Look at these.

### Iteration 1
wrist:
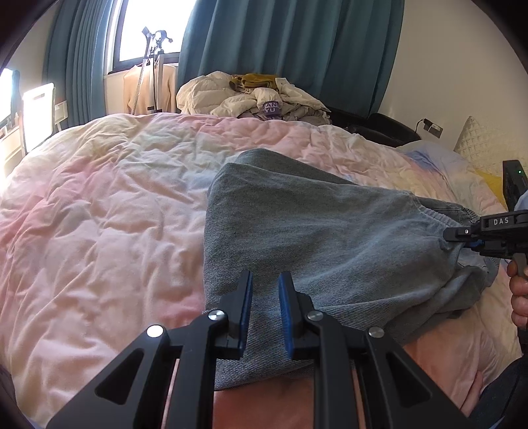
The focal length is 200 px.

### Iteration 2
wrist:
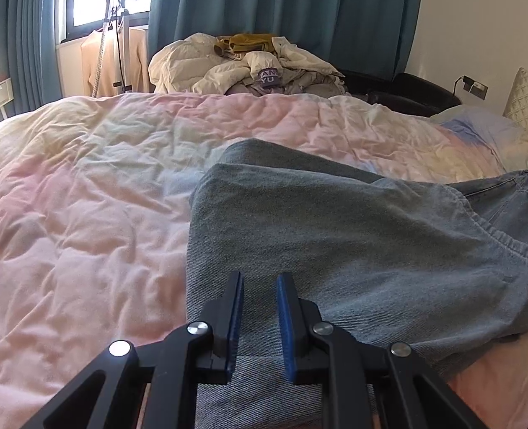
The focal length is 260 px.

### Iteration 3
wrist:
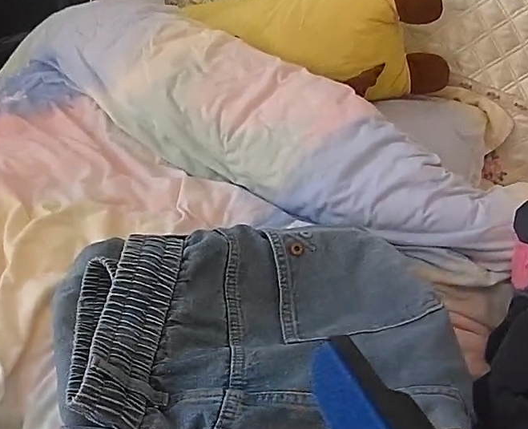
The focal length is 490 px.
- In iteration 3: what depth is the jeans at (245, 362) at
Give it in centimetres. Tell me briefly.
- The jeans at (245, 362) sits 35.1cm from the camera.
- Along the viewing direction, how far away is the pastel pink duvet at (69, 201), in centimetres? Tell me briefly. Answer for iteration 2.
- The range from the camera to the pastel pink duvet at (69, 201) is 24.4cm.
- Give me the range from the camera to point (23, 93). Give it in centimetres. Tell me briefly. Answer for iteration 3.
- Point (23, 93) sits 78.9cm from the camera.
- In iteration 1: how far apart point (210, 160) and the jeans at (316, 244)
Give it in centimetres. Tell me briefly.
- Measured point to point, point (210, 160) and the jeans at (316, 244) are 26.9cm apart.
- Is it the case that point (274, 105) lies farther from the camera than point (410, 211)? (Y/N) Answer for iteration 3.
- Y.
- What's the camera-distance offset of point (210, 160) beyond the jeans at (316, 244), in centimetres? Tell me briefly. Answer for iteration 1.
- Compared with the jeans at (316, 244), point (210, 160) is farther from the lens by 17.8cm.
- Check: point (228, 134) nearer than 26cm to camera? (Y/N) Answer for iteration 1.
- N.
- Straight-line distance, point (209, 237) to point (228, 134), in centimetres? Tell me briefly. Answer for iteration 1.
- The real-world distance between point (209, 237) and point (228, 134) is approximately 35.5cm.
